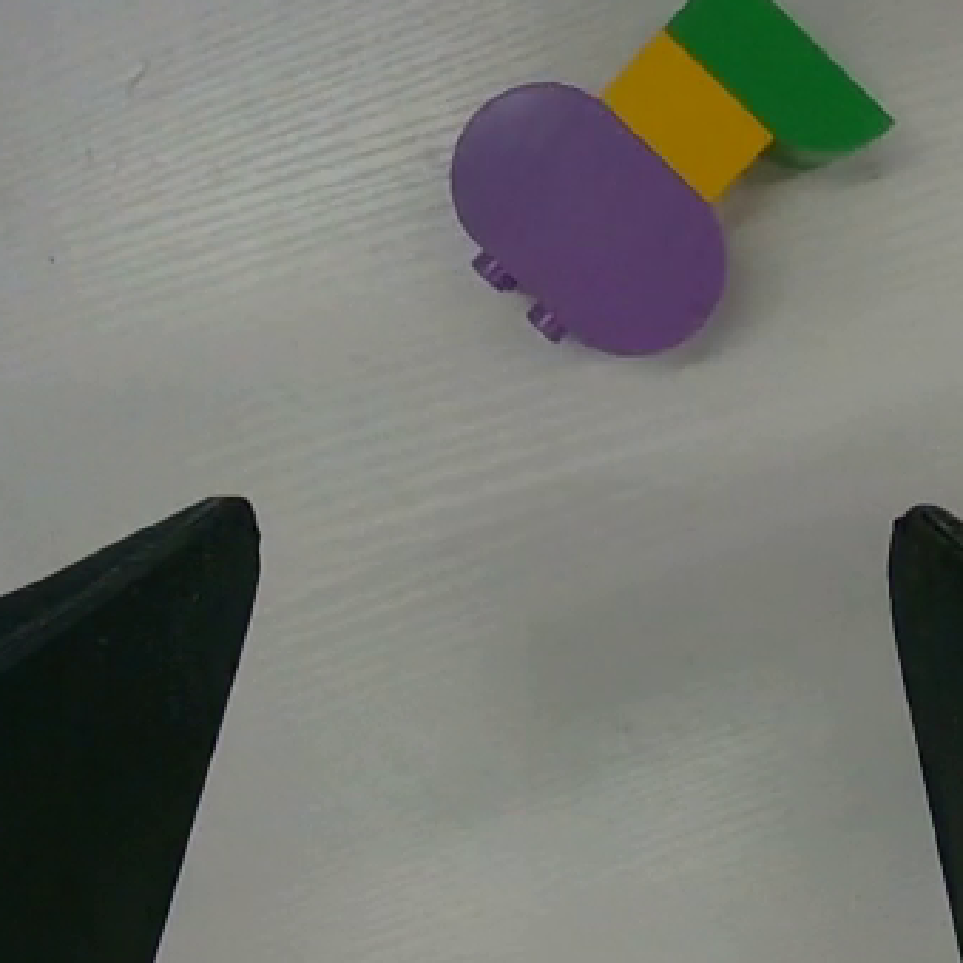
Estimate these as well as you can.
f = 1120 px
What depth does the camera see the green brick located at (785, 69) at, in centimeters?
About 22.3 centimeters.

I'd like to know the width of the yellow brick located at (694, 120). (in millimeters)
It's about 19 millimeters across.

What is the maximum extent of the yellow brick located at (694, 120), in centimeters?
Probably 3.1 centimeters.

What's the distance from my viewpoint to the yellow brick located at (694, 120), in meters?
Its depth is about 0.224 meters.

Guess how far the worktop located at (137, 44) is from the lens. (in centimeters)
Roughly 25.4 centimeters.

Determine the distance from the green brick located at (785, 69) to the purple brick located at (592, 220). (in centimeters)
roughly 4.9 centimeters

